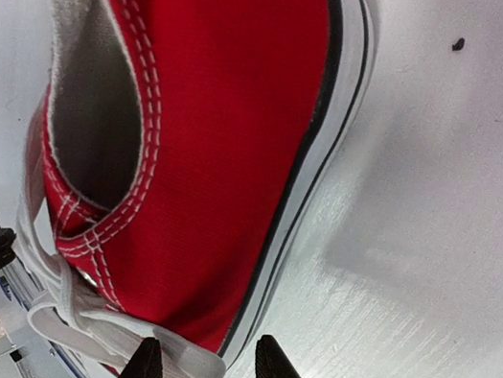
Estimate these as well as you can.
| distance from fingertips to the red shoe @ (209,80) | 0.078 metres. |
